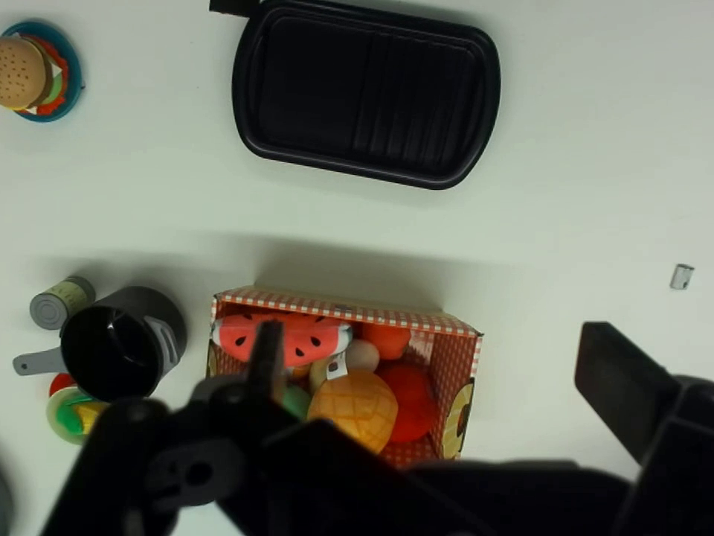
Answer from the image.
[INFO] depth of the point at (408, 210): 585 millimeters
[INFO] depth of the point at (523, 312): 614 millimeters
[INFO] depth of the point at (535, 438): 659 millimeters
[INFO] depth of the point at (436, 42): 533 millimeters
